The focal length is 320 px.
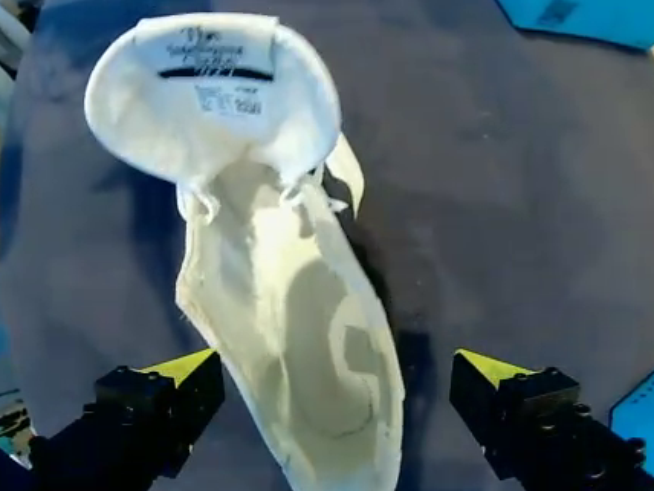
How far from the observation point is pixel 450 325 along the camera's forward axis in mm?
216

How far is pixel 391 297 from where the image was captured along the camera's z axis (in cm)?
21.9

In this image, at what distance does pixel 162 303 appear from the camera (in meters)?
0.223

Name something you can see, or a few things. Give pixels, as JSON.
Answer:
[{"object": "shoe", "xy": [309, 306]}]

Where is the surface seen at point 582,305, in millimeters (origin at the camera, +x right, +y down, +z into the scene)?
(223, 54, 212)

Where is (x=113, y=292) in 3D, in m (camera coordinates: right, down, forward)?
(-0.179, 0.040, 0.225)

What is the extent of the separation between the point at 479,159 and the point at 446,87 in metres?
0.067

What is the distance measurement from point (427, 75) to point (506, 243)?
0.151 meters

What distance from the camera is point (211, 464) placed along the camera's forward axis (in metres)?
0.212

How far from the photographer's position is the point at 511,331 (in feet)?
0.702

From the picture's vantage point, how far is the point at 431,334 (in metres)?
0.216

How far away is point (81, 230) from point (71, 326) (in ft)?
0.298

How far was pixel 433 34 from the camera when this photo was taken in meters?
0.236

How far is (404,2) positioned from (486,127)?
0.495 ft

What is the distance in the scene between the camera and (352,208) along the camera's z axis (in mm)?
222
